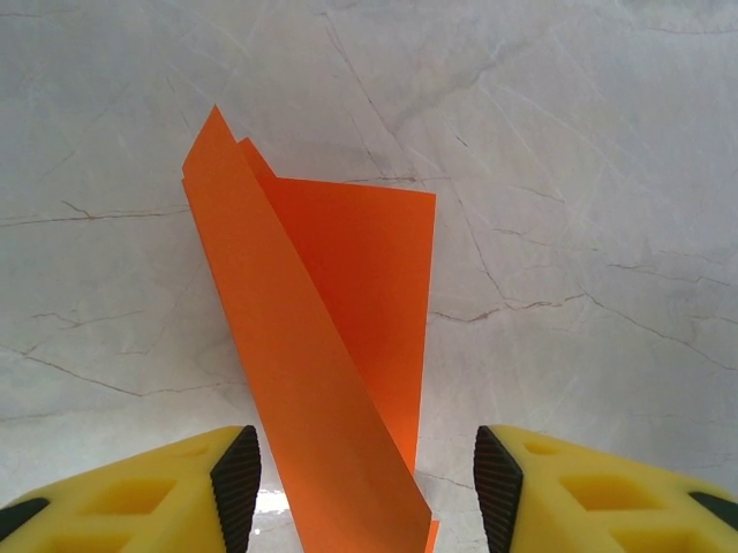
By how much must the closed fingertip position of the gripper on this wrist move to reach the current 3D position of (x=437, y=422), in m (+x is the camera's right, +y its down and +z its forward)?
(0.025, 0.014, 0.062)

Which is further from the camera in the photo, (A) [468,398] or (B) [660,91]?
(B) [660,91]

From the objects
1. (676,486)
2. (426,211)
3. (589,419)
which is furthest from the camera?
(589,419)

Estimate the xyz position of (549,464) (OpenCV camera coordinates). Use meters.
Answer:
(0.029, 0.029, 0.070)

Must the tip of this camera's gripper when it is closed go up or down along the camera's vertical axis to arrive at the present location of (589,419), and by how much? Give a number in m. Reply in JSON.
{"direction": "down", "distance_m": 0.020}

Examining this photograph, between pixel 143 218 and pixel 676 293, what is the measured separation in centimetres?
20.4

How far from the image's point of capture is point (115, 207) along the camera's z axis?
0.406 feet

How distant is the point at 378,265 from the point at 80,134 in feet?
0.300

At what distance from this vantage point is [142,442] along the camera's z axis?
0.127 m

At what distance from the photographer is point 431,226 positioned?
0.153m

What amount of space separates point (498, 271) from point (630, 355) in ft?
0.233

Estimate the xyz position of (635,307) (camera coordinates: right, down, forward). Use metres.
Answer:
(0.110, 0.012, 0.181)

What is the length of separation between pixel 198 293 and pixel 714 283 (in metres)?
0.210

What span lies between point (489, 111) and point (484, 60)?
0.69 inches

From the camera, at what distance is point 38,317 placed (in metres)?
0.119

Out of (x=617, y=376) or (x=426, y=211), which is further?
(x=617, y=376)

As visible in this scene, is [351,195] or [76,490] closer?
[76,490]

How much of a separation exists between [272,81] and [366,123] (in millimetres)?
31

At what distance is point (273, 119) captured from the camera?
0.136 m

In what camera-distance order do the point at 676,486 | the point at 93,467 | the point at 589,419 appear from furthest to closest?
the point at 589,419 > the point at 93,467 > the point at 676,486

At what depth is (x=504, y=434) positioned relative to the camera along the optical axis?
0.268 feet

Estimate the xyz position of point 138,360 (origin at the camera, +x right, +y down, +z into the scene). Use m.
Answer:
(-0.063, 0.023, 0.126)

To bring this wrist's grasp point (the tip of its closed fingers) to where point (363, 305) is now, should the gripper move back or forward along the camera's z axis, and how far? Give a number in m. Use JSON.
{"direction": "forward", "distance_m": 0.048}

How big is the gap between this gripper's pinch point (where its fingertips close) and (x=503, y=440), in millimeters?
28

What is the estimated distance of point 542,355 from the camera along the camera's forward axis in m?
0.168

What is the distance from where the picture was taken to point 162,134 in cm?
12.7

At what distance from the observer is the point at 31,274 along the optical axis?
118 mm
